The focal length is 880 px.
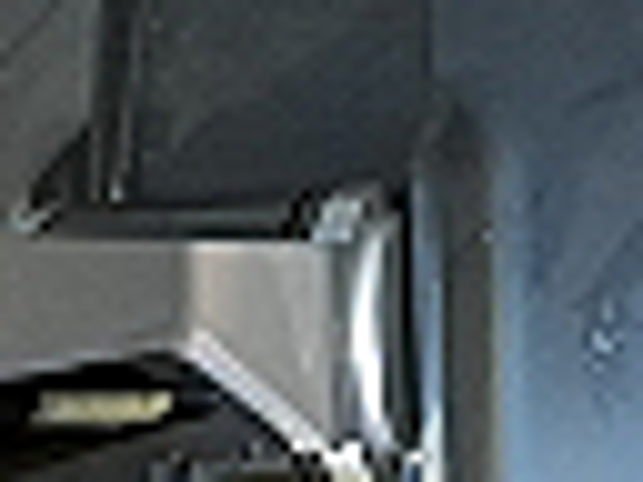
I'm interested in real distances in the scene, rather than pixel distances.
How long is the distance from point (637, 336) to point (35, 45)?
0.370 m

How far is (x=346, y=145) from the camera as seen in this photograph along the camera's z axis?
0.459 m

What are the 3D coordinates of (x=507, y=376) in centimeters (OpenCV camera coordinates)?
(8.0, 5.8, 37.3)

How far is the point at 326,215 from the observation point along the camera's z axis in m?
0.359

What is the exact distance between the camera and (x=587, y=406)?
14.31 inches

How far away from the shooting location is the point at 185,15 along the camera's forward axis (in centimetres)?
51.3

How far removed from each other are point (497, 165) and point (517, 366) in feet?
0.297

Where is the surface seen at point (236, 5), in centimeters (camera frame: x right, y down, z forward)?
(-4.8, -13.5, 50.2)

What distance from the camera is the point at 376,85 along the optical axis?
45.7 cm

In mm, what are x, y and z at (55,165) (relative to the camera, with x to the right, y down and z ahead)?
(-149, -42, 496)

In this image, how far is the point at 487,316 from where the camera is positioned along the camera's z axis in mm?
380

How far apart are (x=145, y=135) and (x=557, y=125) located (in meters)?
0.237

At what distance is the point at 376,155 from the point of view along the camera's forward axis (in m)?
0.450

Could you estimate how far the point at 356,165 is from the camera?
45.5 cm

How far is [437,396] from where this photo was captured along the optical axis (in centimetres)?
37.8

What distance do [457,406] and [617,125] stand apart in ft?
0.466
